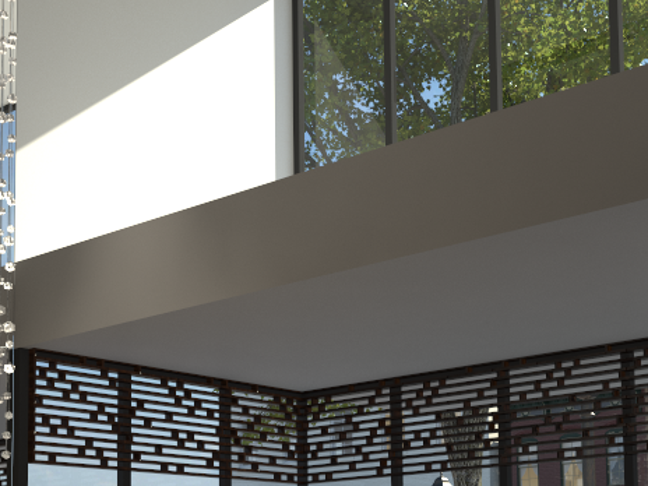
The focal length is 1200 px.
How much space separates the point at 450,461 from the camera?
7495mm

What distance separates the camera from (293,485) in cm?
840

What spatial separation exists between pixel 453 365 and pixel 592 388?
951mm

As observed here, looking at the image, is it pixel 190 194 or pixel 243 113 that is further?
pixel 243 113

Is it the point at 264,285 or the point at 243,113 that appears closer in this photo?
the point at 264,285

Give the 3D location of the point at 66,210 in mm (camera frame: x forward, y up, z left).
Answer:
(7476, 174, 1530)

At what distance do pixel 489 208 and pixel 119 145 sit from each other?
11.8ft

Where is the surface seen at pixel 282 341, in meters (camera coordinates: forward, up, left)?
(6.82, -0.55, 0.23)

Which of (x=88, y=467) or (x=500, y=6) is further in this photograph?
(x=500, y=6)

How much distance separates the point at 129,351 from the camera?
7.07 meters

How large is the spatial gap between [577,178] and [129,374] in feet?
12.2

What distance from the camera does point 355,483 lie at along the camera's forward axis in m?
8.09

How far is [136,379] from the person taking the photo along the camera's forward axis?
757cm

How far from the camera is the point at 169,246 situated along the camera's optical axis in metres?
6.20

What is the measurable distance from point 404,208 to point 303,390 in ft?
11.5

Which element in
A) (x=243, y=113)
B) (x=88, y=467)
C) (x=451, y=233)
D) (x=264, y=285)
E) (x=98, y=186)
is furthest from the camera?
(x=243, y=113)

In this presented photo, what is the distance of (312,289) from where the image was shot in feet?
18.6

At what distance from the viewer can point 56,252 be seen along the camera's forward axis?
686 centimetres

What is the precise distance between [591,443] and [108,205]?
3.30 metres

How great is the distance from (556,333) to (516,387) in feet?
2.77

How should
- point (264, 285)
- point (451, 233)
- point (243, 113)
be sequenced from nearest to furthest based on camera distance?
point (451, 233), point (264, 285), point (243, 113)

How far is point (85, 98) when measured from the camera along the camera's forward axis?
7775 millimetres

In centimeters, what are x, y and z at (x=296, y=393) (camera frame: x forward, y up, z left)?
(850, -105, 20)
